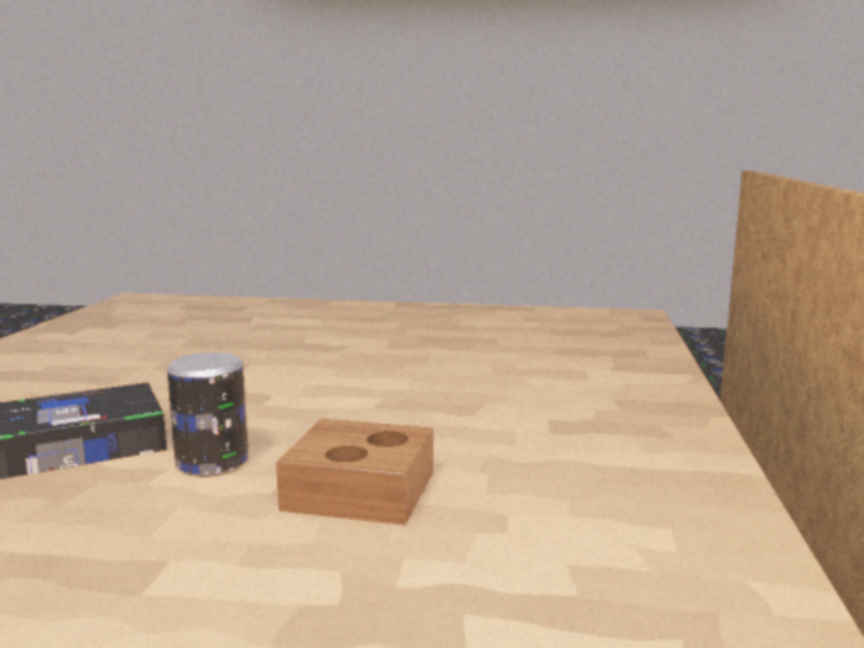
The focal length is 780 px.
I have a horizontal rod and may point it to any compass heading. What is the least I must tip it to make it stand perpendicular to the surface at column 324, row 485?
approximately 0°
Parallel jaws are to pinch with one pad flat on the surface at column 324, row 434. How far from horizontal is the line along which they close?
approximately 90°
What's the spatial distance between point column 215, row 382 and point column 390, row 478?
approximately 0.205 metres
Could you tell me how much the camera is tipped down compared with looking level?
approximately 14°
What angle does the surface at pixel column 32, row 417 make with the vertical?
approximately 90°
